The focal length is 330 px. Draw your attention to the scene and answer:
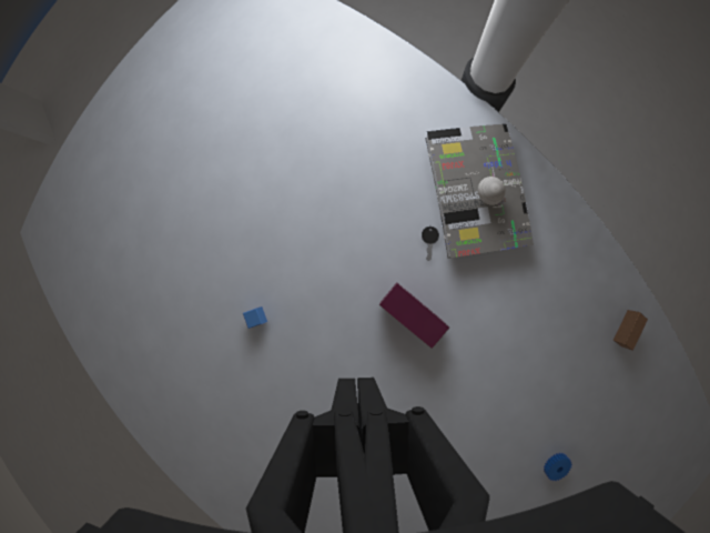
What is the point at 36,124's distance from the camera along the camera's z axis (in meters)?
1.36

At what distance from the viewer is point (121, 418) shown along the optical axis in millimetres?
556

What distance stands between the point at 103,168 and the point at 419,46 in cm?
134.1

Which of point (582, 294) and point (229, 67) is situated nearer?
point (582, 294)

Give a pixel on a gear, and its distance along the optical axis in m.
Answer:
[557,466], 0.434 m

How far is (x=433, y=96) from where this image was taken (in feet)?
1.59

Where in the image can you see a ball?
(492, 190)

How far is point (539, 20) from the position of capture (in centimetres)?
24.2

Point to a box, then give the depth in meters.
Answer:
[630,329], 0.411 meters

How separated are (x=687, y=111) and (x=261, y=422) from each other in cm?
244.9

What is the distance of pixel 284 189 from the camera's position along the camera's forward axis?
51.2 centimetres

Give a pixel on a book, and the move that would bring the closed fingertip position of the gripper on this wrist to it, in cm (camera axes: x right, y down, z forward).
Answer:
(462, 198), offset (15.3, -16.5, 29.6)

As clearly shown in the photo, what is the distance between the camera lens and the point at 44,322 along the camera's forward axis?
1.52 metres

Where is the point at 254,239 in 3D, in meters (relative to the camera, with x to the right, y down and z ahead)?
(-0.162, -0.044, 0.517)

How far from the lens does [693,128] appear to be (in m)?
1.06

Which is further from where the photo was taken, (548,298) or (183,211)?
(183,211)

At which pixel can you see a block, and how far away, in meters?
(414, 315), 0.439 meters

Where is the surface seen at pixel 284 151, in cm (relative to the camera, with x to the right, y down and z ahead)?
(-11.5, -18.8, 51.2)

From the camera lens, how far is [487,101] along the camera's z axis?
473 millimetres

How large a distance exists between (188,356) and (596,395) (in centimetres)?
73.7

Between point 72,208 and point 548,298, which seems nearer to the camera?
point 548,298

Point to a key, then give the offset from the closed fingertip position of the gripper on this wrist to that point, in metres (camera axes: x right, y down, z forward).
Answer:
[429, 239], offset (0.110, -0.107, 0.324)

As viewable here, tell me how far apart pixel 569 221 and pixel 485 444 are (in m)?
0.39
